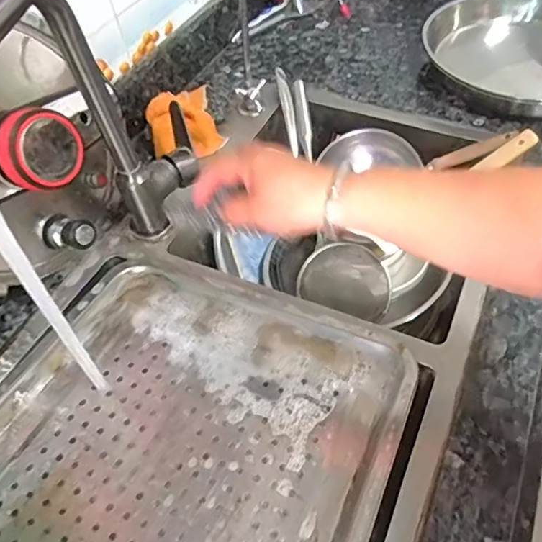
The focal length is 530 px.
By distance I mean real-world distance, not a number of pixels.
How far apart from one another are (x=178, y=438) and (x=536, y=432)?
0.312 meters

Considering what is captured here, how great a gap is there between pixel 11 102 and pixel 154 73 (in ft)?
0.594

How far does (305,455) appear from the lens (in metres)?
0.462

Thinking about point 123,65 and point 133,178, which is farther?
point 123,65

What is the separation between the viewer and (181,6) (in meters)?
0.762

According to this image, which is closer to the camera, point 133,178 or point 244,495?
point 244,495

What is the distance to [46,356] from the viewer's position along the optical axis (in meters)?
0.548

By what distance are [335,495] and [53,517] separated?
0.719 feet

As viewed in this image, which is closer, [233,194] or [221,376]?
[233,194]

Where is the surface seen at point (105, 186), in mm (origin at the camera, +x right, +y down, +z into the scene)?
(-183, -96, 615)

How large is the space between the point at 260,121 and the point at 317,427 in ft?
1.506

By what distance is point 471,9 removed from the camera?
0.792 m

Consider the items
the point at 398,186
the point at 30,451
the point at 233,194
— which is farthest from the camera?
the point at 30,451

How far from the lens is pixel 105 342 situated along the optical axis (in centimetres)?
55.8

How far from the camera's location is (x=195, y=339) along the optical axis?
543 millimetres

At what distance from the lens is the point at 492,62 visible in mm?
840

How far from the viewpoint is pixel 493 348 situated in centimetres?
50.4

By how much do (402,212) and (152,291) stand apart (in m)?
0.329

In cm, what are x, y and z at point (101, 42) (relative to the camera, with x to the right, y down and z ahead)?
(-20.4, -27.9, 66.0)

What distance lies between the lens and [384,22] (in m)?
0.877

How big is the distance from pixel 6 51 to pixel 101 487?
52.4cm

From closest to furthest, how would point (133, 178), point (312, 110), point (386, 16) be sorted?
1. point (133, 178)
2. point (312, 110)
3. point (386, 16)

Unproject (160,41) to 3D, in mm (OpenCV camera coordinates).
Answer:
(-152, -319, 742)
